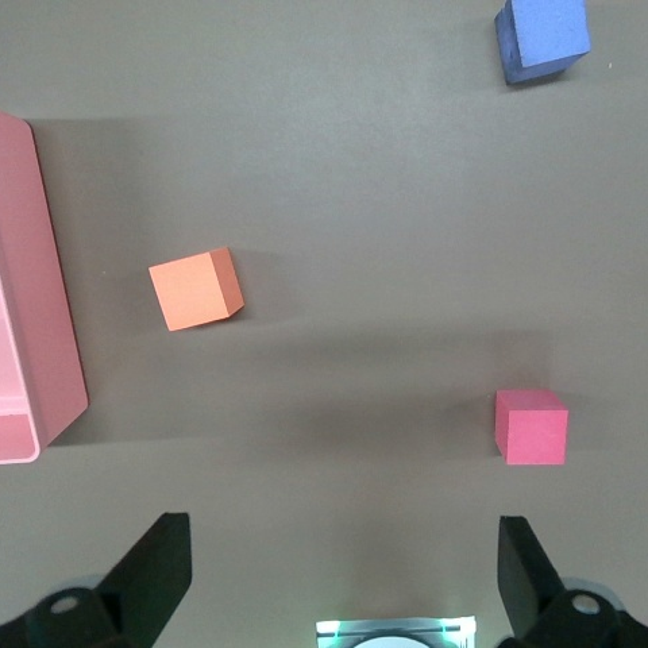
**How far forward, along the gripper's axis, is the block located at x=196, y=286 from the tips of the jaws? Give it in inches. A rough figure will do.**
13 inches

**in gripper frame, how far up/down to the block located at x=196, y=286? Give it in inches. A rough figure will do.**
up by 3 inches

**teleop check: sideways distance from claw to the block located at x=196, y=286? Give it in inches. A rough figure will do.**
left by 6 inches

